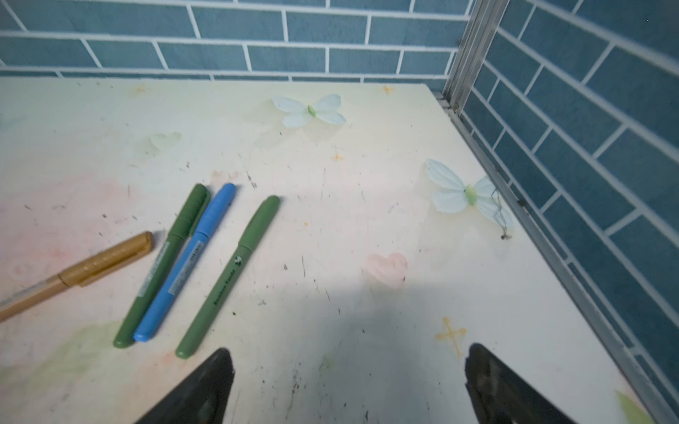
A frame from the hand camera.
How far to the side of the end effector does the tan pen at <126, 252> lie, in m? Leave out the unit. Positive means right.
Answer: -0.174
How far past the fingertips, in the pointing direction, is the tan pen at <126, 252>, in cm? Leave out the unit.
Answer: 10.1
